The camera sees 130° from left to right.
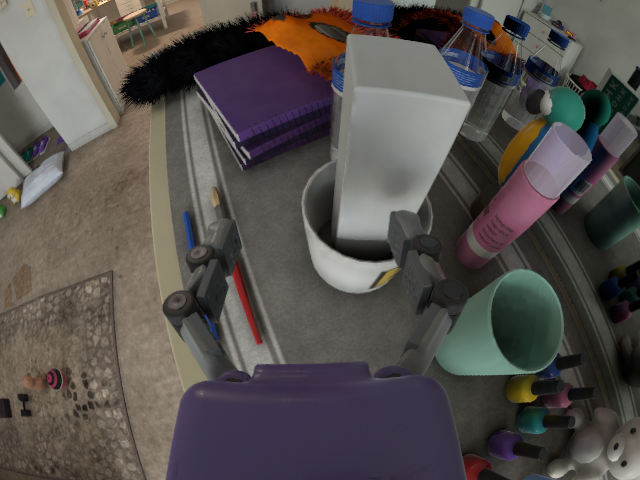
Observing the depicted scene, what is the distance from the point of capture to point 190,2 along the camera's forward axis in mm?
3335

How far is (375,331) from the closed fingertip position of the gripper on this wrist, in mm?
159

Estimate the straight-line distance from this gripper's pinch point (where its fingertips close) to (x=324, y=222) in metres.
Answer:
0.169

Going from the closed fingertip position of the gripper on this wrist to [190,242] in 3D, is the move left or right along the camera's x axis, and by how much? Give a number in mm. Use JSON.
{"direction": "left", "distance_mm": 137}

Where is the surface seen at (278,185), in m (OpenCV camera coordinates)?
(-0.049, -0.064, 0.326)

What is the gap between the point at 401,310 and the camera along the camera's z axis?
0.853ft

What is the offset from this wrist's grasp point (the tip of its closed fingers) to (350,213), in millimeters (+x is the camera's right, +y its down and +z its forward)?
(22, -14, 43)

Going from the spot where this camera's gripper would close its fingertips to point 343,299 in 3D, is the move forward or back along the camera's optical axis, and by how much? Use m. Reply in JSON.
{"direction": "forward", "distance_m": 0.135}

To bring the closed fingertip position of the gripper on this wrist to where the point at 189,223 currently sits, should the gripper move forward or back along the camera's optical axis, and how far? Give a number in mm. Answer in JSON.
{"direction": "forward", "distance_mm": 164}

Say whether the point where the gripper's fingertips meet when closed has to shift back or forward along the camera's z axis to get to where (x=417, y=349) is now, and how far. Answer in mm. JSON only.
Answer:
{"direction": "back", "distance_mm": 55}

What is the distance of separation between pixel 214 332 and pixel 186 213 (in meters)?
0.142

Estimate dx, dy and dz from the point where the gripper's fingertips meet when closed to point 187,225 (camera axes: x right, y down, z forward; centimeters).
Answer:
(-14.5, -1.4, 16.1)

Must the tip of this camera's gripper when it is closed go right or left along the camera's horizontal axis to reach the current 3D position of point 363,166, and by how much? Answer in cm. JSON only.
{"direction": "right", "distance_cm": 2.5}

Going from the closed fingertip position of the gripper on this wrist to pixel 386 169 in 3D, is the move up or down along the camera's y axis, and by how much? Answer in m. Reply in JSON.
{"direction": "up", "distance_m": 0.033}

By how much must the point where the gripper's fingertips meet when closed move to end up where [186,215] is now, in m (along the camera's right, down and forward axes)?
(-0.150, -0.026, 0.168)

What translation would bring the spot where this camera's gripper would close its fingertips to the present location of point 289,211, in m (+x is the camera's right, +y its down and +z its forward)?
(-0.031, -0.029, 0.179)

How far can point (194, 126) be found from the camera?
38.1 cm

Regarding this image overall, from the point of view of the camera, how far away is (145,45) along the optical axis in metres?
2.442
